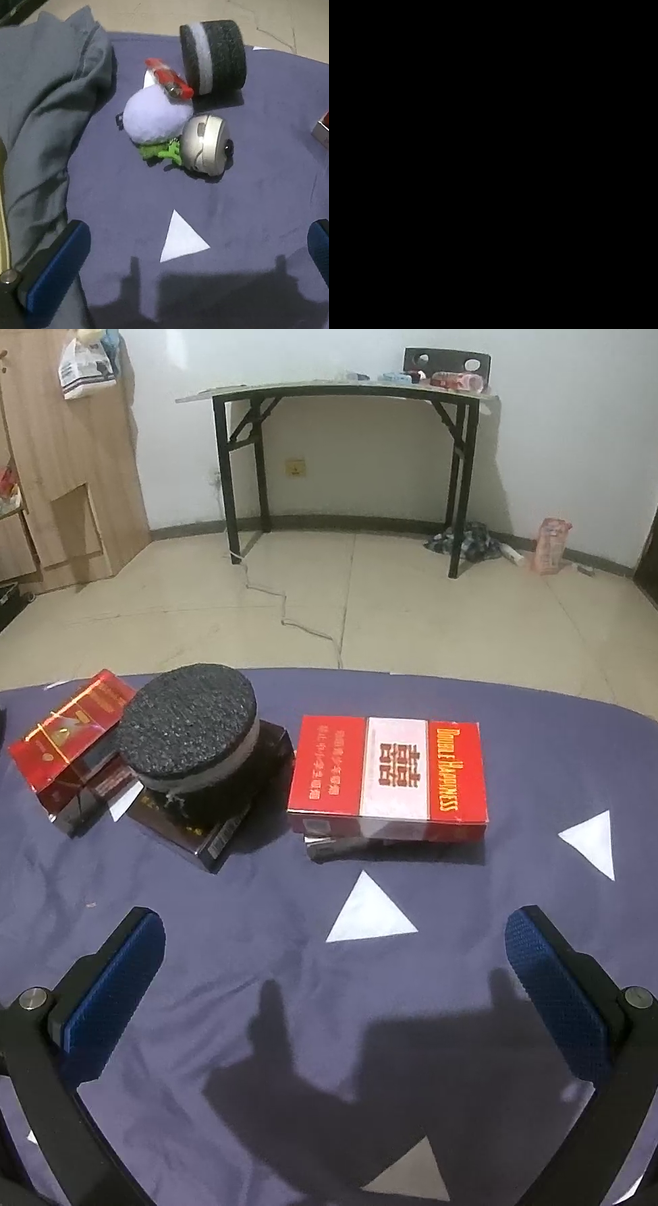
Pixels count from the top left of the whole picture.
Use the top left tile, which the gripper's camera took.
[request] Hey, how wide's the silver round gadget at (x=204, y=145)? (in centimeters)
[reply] 4.1 cm
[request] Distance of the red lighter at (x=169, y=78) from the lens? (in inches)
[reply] 8.7 in
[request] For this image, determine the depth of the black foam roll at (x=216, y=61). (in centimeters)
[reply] 20.2 cm
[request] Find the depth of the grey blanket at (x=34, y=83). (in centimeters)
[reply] 20.1 cm
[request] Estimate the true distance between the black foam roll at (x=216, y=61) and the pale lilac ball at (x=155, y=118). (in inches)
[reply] 2.7 in
